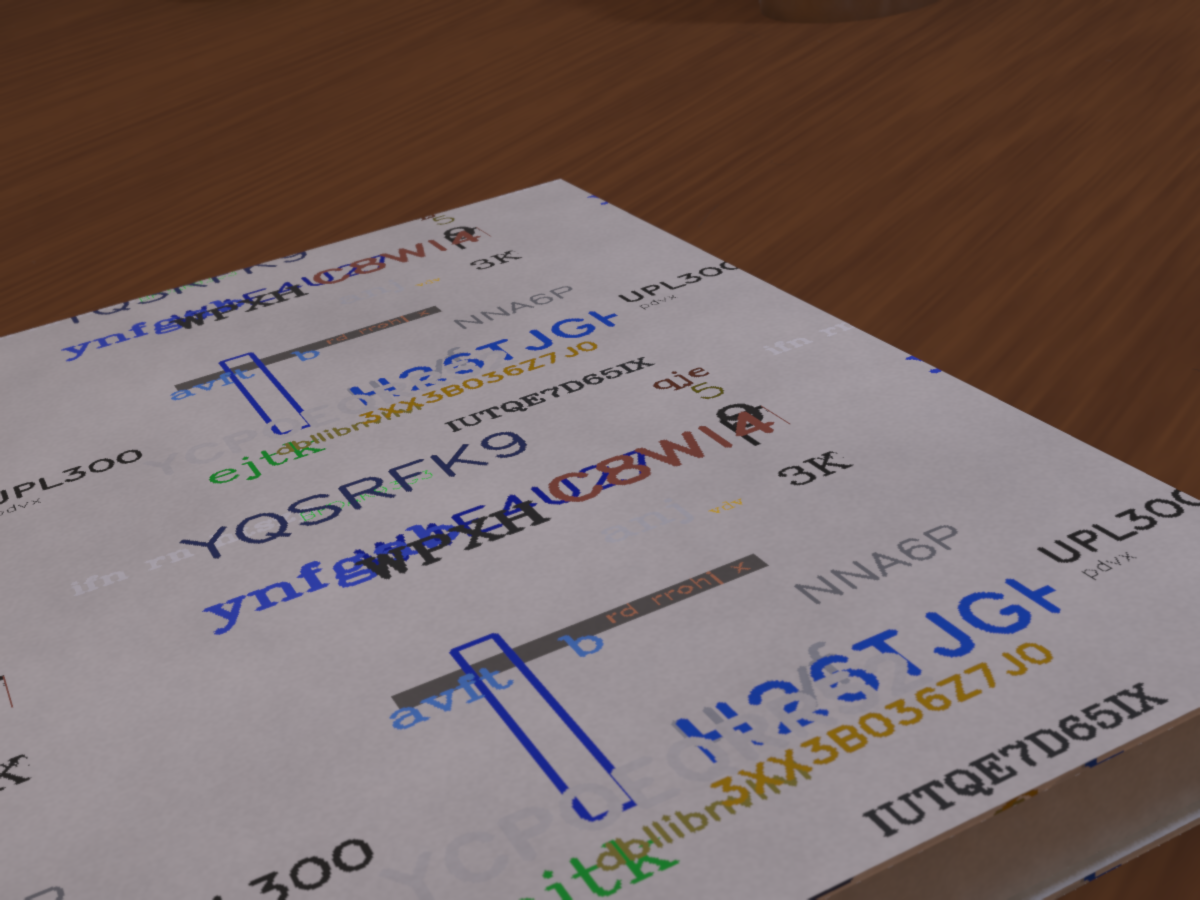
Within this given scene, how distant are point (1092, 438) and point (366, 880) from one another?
14.2 cm

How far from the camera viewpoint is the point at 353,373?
0.27 meters

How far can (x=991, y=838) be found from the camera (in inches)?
6.17

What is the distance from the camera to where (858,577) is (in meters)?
0.19

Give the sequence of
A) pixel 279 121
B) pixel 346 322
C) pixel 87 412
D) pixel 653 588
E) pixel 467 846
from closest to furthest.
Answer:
pixel 467 846 → pixel 653 588 → pixel 87 412 → pixel 346 322 → pixel 279 121

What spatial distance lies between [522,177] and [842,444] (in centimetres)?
20.6

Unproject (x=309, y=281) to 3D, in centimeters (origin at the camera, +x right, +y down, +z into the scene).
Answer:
(-5.7, -3.3, 31.2)

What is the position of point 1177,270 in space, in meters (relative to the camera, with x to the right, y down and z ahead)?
(0.110, -0.034, 0.299)

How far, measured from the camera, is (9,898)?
16.0cm

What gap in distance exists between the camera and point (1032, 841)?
0.525 ft

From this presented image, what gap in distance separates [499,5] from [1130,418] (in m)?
0.42

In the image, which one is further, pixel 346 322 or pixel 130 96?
pixel 130 96

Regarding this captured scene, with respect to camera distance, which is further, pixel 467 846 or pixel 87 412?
pixel 87 412

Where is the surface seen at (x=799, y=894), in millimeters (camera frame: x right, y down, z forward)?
(18, 41, 145)

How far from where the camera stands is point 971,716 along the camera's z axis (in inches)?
6.48

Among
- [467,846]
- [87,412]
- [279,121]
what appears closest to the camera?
[467,846]

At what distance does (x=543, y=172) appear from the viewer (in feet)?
1.34

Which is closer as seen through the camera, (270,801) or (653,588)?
(270,801)

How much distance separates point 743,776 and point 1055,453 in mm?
76

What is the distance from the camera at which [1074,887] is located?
0.533ft

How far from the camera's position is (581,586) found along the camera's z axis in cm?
19.8

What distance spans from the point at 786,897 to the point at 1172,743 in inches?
1.89

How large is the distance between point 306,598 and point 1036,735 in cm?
9.4
